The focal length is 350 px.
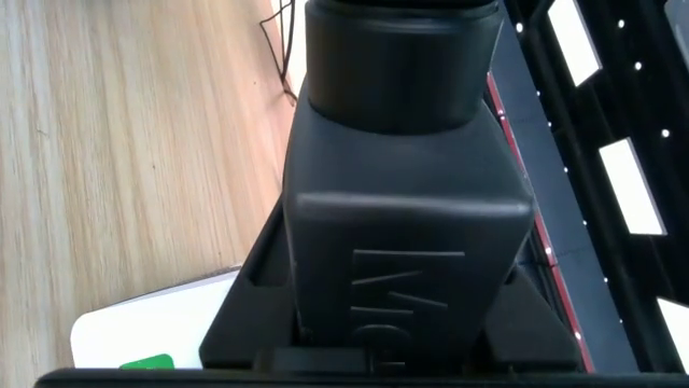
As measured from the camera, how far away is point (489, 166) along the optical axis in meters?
0.057

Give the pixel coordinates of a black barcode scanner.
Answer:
[398,248]

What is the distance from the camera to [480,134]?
63 millimetres
